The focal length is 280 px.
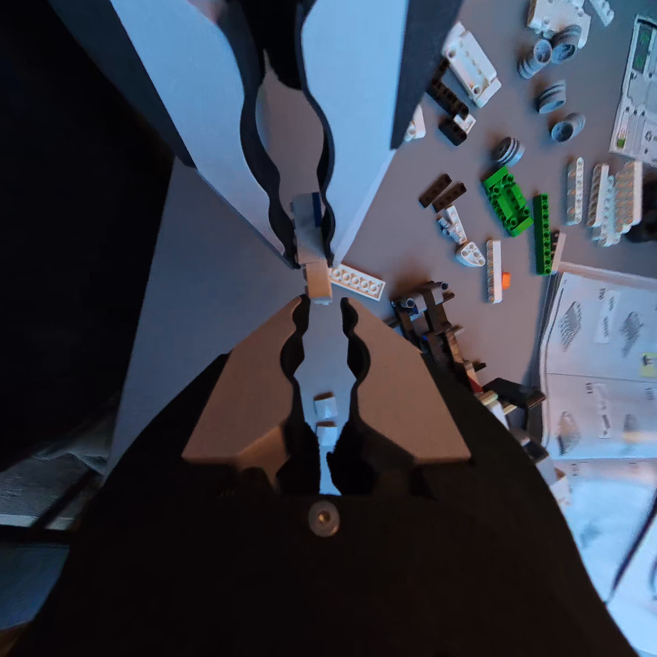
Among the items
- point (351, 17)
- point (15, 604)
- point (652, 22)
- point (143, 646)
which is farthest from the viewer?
point (652, 22)

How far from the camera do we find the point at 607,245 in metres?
0.266

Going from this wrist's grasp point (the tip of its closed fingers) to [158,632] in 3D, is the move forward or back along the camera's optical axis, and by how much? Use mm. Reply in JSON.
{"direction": "back", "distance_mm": 114}

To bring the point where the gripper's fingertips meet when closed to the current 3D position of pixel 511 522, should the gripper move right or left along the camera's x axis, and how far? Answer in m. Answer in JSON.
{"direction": "right", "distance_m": 0.036}

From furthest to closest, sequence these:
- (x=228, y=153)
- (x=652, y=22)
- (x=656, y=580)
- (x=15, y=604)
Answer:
(x=656, y=580)
(x=652, y=22)
(x=15, y=604)
(x=228, y=153)

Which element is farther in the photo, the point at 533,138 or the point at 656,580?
the point at 656,580

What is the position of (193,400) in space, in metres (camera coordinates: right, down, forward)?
(-0.038, 0.020, 0.078)

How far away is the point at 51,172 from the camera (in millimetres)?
158

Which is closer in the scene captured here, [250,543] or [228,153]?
[250,543]

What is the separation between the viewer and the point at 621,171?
0.251 metres

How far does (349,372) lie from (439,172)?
0.181m

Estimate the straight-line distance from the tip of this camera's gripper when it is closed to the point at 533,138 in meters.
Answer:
0.252

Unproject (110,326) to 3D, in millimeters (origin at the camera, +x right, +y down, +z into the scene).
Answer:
(-170, -1, 214)

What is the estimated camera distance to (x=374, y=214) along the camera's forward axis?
0.718 ft

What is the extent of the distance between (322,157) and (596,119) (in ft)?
1.051

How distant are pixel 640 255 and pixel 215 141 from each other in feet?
1.342

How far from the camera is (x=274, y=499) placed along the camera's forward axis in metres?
0.053

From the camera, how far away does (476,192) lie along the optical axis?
0.236m

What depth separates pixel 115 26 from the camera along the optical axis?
6.5 cm

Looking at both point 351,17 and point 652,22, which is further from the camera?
point 652,22

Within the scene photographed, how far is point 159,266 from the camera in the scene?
0.189 metres

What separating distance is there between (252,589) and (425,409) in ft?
0.175

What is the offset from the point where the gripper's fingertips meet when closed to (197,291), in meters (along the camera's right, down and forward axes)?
(-0.093, -0.011, 0.044)

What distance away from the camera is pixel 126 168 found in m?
0.191

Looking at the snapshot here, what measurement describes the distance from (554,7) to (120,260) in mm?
396

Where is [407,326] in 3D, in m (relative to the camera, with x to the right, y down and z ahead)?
(0.065, -0.002, 0.226)

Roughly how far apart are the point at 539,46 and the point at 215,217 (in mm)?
289
